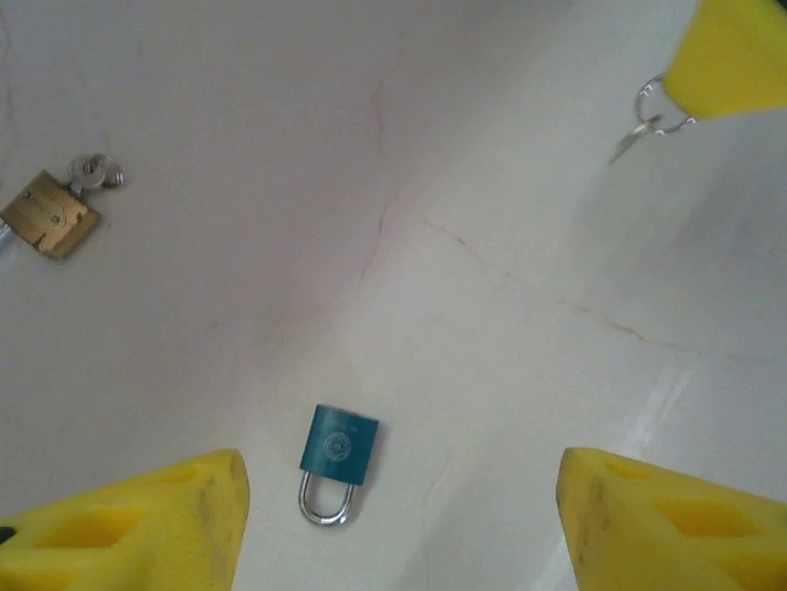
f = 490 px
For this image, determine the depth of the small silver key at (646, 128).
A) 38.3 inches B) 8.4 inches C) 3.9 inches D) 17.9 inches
B)

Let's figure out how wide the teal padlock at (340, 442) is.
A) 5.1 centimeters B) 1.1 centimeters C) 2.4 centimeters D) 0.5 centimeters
C)

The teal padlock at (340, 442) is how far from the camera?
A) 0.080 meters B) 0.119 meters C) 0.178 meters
C)

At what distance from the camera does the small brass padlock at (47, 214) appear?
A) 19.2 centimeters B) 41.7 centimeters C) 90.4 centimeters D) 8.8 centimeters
A)

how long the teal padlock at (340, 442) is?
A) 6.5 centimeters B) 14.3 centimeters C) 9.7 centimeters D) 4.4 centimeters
D)

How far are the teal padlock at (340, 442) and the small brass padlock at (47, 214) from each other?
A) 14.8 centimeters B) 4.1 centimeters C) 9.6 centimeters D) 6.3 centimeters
A)

